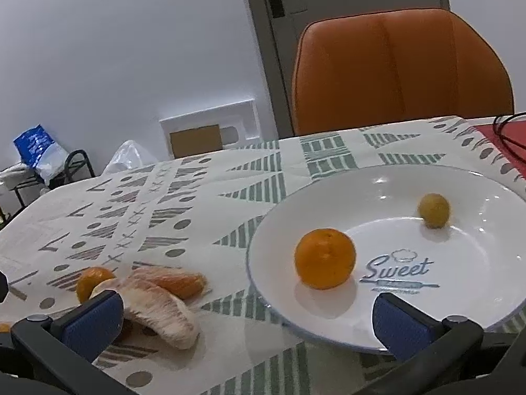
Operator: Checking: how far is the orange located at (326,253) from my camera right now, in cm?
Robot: About 25.2 cm.
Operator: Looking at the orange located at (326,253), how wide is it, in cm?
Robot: About 4.1 cm.
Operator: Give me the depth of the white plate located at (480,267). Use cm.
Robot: About 23.4 cm.
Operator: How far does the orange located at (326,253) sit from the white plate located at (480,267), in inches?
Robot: About 4.4 in.
